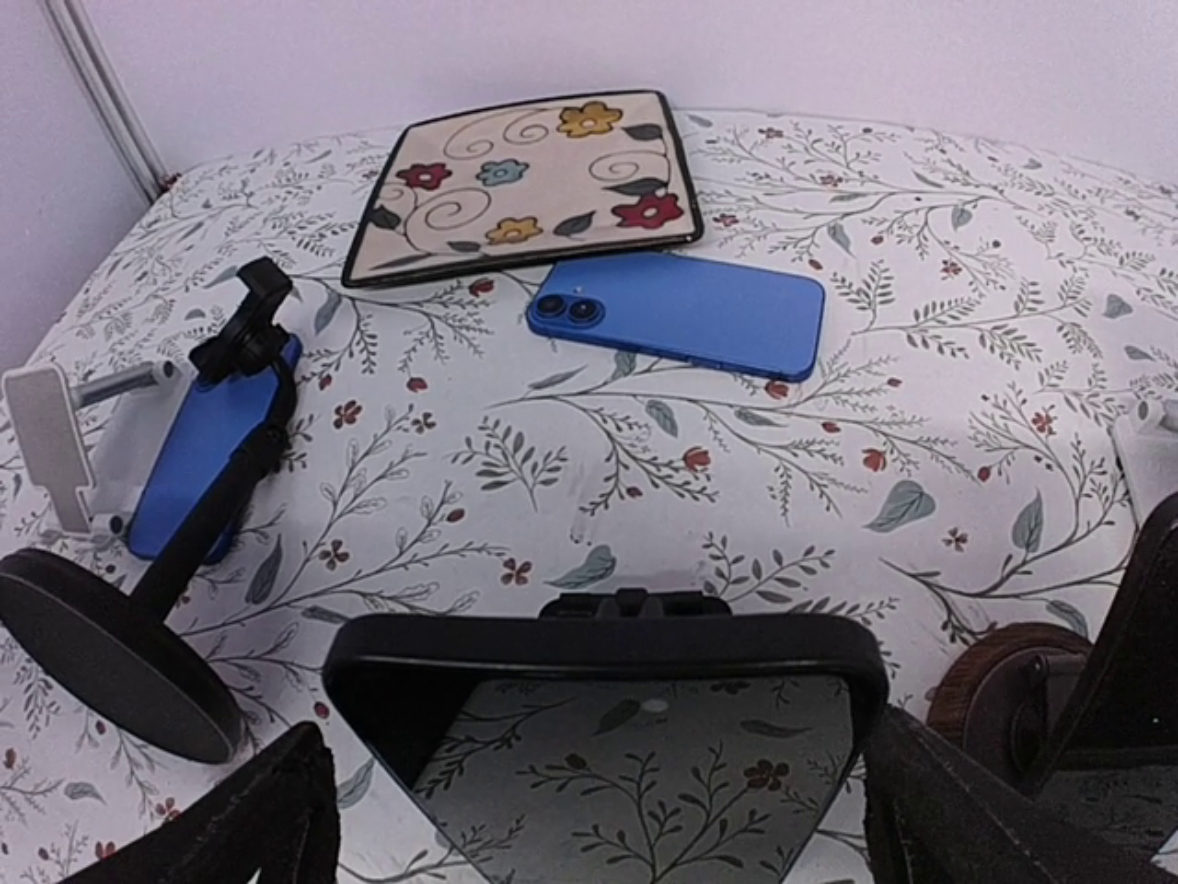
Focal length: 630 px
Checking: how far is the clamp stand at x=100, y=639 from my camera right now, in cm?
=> about 14.3cm
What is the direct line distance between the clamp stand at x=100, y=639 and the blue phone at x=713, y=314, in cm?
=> about 28.8cm
